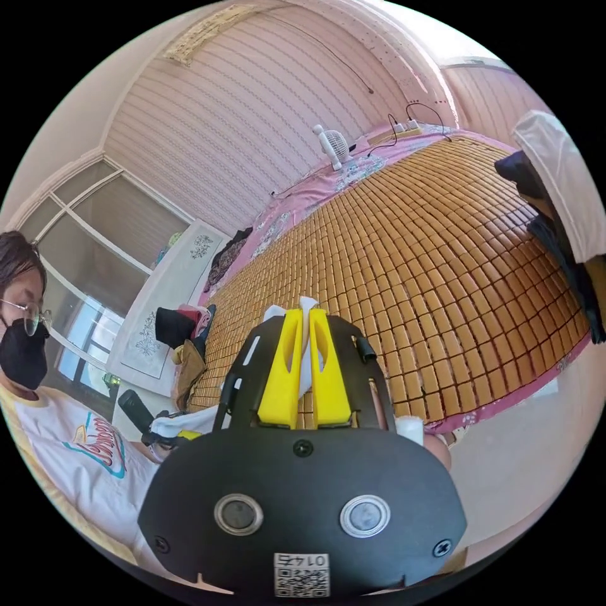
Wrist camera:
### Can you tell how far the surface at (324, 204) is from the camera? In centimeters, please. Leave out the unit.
68.6

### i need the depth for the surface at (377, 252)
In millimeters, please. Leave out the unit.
362

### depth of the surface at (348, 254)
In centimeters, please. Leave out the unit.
43.0

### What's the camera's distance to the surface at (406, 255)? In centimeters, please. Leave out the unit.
30.5

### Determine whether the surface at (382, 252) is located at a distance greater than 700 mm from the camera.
nope

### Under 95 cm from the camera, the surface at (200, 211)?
nope

